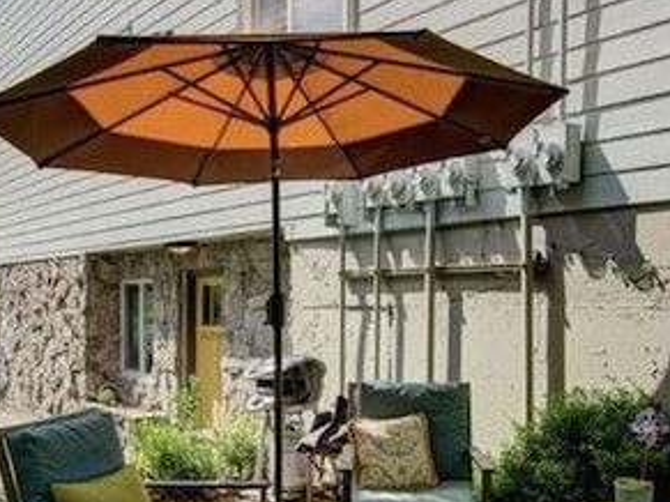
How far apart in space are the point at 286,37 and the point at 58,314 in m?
9.10

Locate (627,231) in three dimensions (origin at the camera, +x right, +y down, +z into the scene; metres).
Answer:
(1.51, -0.10, 4.20)

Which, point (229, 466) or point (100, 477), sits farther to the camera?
point (229, 466)

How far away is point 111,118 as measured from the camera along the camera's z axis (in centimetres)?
353

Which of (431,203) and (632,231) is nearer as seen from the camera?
(632,231)

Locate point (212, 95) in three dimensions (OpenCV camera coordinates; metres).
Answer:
(-0.54, -0.68, 3.65)

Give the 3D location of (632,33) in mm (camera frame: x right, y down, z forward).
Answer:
(1526, -1111, 4243)

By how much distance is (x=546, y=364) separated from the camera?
4.58 metres

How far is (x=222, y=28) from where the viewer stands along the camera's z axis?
24.7ft

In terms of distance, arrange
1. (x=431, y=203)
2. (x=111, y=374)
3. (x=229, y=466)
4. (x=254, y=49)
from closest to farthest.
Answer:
1. (x=254, y=49)
2. (x=431, y=203)
3. (x=229, y=466)
4. (x=111, y=374)

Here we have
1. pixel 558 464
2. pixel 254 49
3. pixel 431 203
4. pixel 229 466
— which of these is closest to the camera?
pixel 254 49

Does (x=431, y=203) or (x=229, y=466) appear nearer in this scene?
(x=431, y=203)

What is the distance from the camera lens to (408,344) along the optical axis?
5.54m

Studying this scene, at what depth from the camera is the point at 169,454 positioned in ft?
20.3

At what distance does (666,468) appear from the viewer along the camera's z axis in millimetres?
3874

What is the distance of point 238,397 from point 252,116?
4.20m

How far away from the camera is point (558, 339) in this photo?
14.9 ft

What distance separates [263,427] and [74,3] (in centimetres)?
661

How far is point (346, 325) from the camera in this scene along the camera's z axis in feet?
20.1

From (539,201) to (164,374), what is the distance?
5615 mm

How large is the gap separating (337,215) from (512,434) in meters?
2.16

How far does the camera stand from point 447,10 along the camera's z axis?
536 cm

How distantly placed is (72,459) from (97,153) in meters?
1.40
